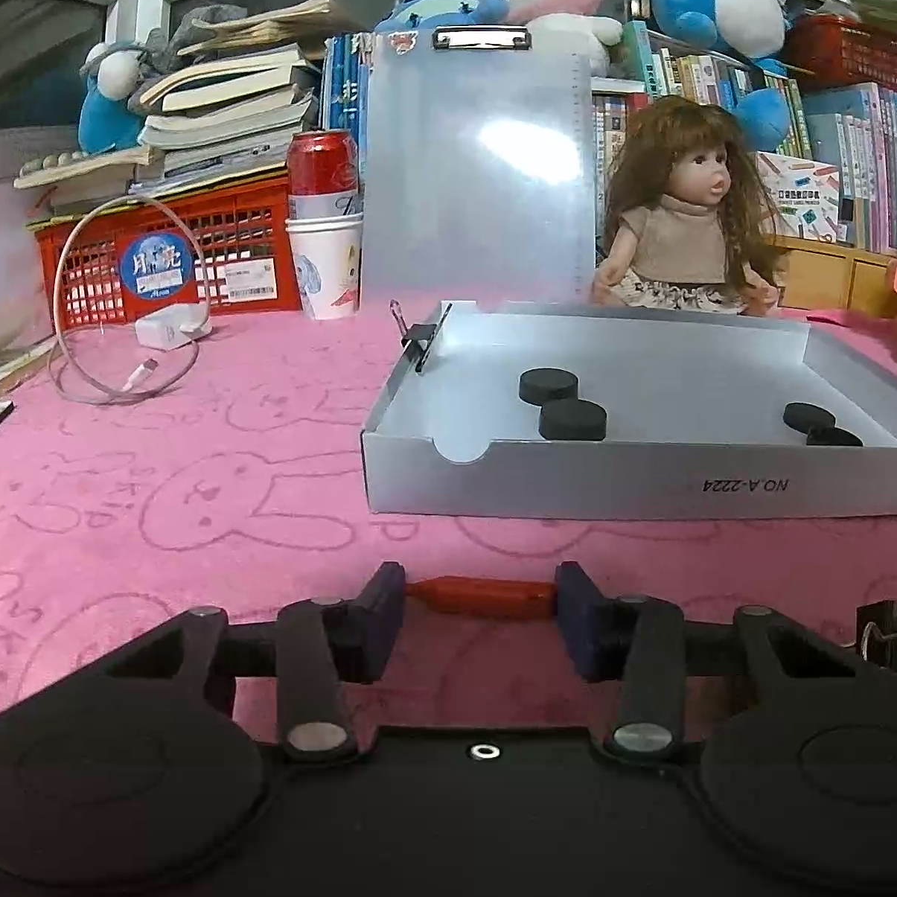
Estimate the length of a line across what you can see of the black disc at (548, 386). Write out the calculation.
Physical size ≈ 3.3 cm
Endpoints: (519, 386), (578, 386)
Size in the image = 578 − 519 = 59 px
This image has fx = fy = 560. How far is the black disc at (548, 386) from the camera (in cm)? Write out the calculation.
Depth = focal length × physical size ÷ size in the image = 560 × 3.3 ÷ 59 = 31.3 cm
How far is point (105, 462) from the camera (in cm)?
25.2
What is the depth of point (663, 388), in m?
0.33
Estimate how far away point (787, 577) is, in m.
0.18
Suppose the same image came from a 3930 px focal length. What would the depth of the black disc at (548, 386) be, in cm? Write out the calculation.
Depth = focal length × physical size ÷ size in the image = 3930 × 3.3 ÷ 59 = 219.8 cm
